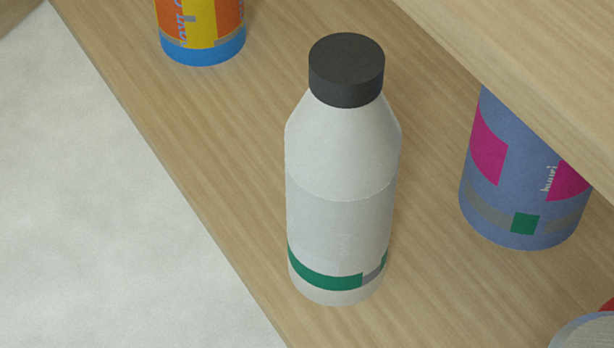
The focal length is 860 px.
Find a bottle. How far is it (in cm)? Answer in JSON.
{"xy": [341, 172], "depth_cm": 35.4}
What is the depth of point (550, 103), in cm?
16.8
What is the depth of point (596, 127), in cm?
16.2
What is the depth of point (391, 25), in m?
0.568
